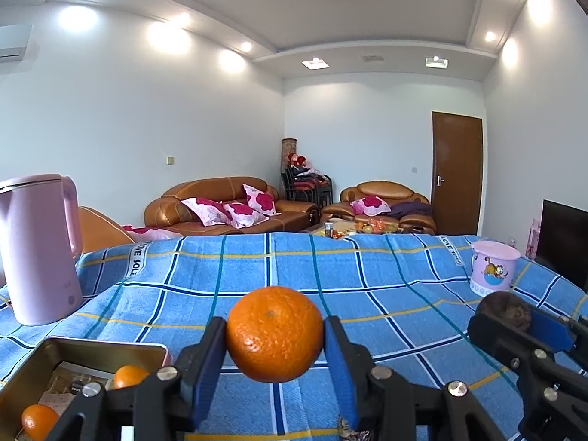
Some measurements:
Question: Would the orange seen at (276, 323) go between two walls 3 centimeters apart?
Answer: No

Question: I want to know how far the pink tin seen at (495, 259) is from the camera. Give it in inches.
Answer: The pink tin seen at (495, 259) sits about 12.6 inches away.

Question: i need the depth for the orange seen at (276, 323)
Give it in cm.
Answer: Maybe 10.5 centimeters.

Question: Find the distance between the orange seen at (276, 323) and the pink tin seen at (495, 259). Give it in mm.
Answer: Roughly 424 millimeters in a straight line.

